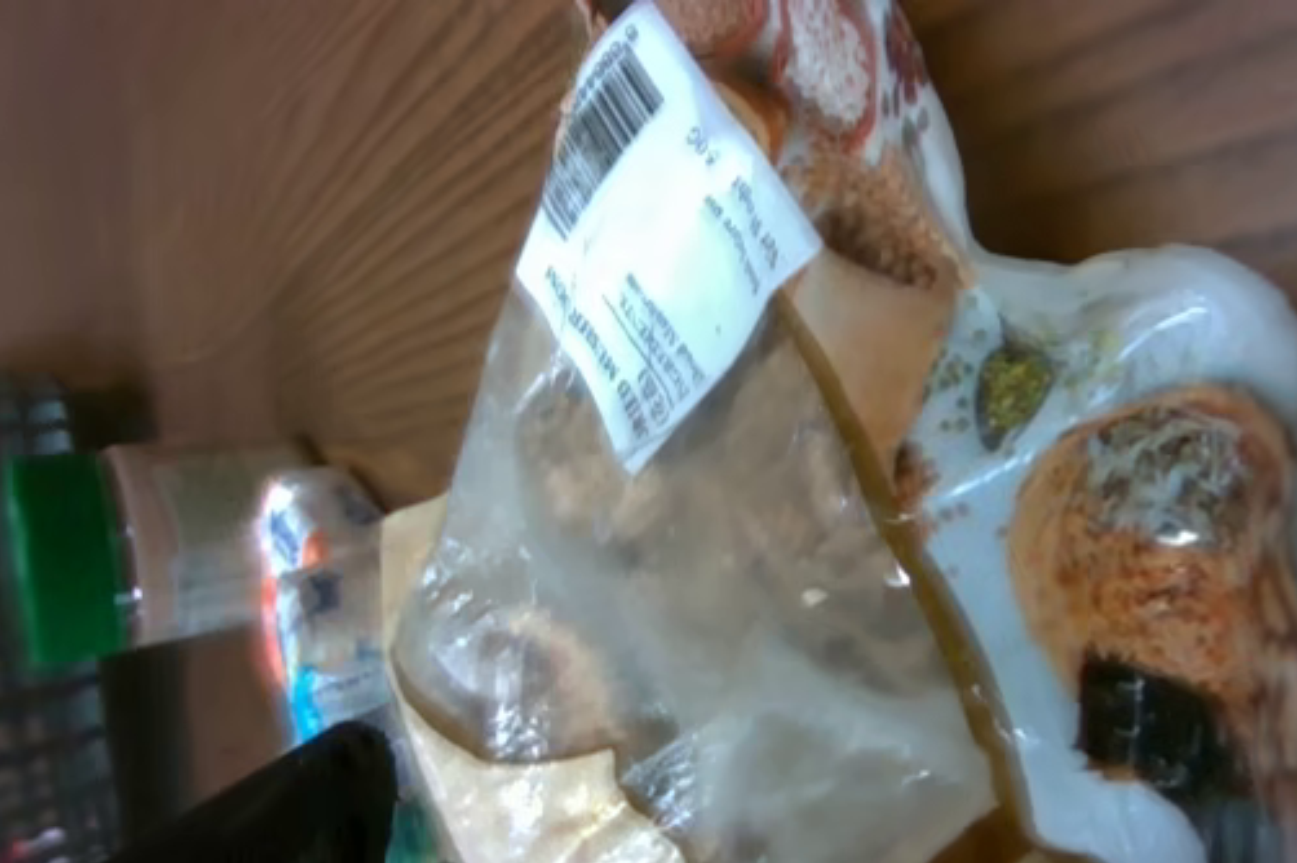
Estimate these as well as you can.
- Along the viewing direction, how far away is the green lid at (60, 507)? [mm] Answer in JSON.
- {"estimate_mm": 262}
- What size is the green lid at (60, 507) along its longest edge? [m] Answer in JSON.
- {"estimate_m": 0.067}
